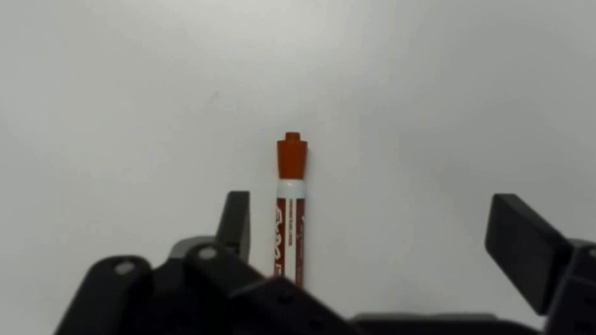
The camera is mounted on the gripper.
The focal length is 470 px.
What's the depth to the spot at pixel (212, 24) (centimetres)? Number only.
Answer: 29.3
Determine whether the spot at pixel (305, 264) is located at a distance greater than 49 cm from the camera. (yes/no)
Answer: No
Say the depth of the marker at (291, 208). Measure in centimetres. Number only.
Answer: 28.8
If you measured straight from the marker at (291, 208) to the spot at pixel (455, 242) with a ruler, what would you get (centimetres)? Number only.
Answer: 10.4
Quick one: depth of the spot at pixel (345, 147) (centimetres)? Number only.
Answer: 29.5
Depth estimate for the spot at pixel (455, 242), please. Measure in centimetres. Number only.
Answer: 29.8
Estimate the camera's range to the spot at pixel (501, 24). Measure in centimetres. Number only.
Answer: 29.8
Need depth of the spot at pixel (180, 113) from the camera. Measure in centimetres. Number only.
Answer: 29.2
